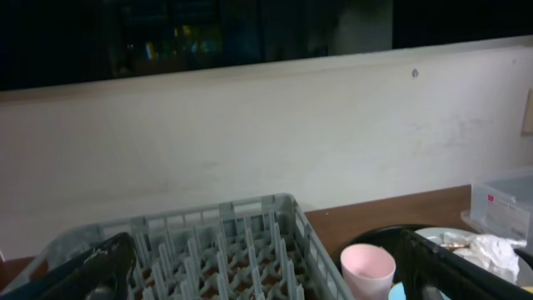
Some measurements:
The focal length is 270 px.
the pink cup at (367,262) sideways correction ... 16.0 cm to the right.
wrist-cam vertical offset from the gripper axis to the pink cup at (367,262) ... 27.5 cm down.
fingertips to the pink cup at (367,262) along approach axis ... 23.6 cm.
